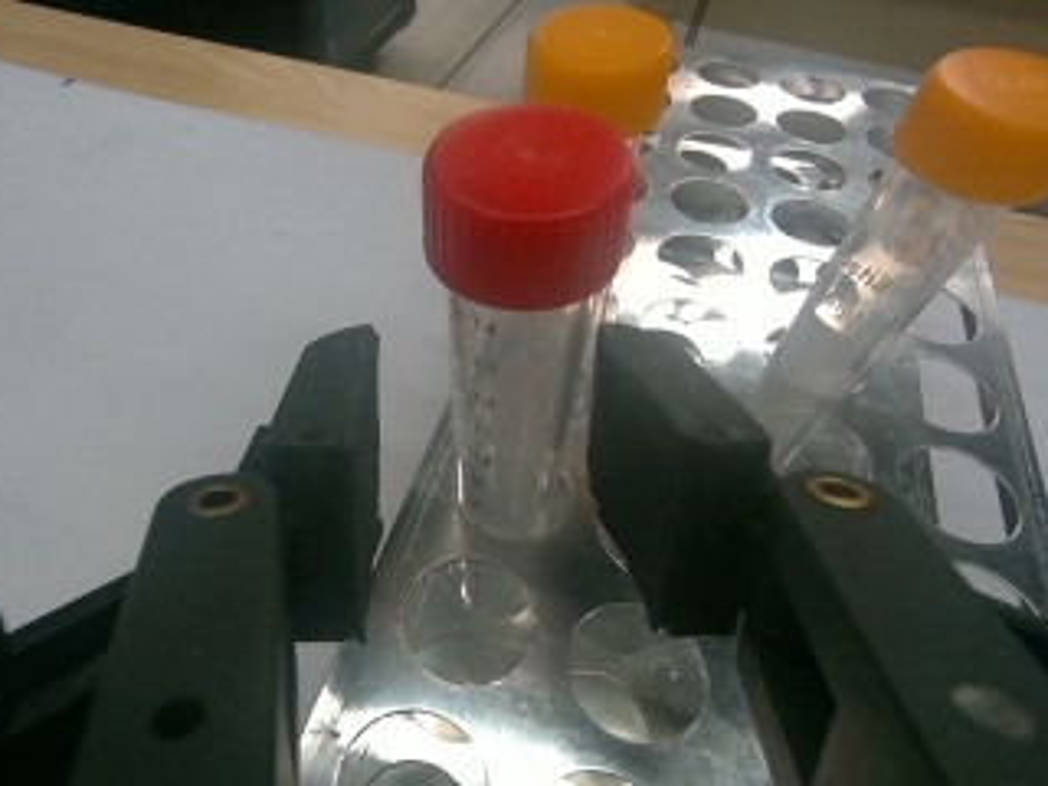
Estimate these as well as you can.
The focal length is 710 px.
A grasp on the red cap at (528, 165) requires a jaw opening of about 17 millimeters.
